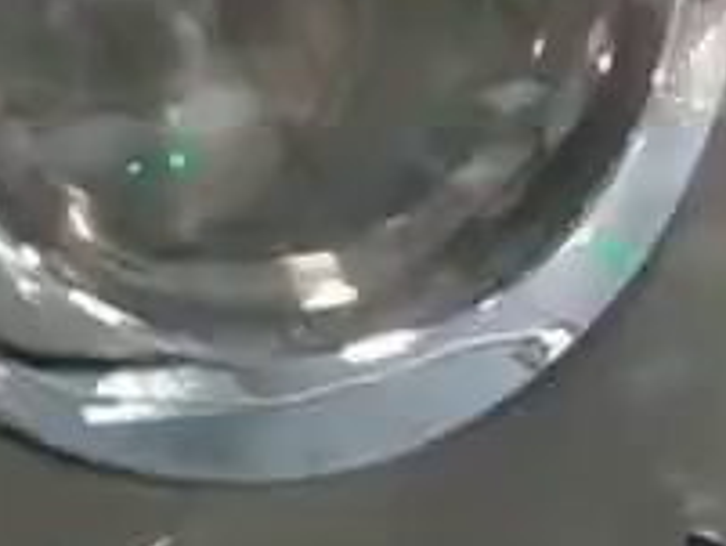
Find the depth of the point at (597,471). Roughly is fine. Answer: It's about 73 centimeters away.
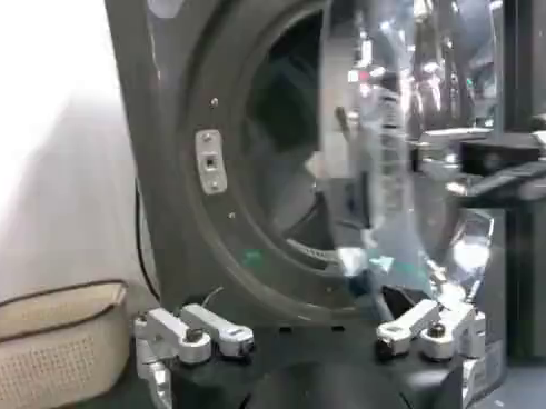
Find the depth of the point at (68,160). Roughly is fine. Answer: It's about 121 centimeters away.
